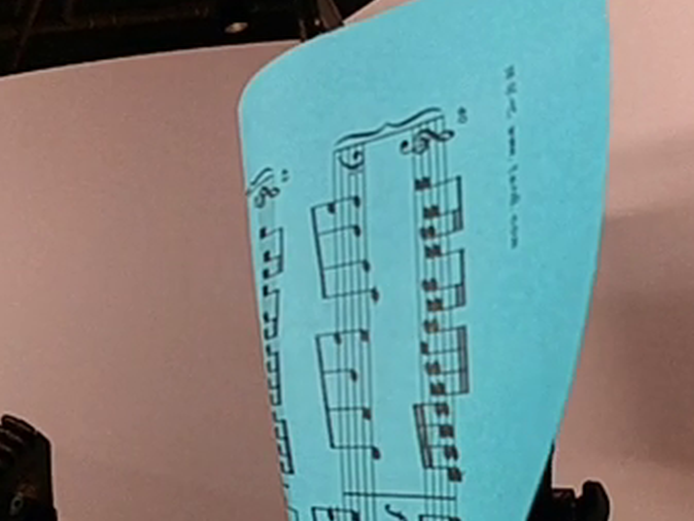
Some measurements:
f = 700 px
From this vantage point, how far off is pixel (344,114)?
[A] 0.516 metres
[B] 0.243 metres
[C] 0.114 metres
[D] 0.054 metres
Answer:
C
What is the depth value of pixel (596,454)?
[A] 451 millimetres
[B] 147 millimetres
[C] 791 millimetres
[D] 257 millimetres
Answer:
C
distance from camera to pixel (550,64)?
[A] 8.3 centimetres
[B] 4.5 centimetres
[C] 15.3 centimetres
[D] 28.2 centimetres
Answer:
A
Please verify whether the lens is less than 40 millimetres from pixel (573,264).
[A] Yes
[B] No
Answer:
B
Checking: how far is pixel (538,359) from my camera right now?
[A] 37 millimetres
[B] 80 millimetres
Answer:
B
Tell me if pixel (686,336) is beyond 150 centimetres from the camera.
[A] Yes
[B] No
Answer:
B
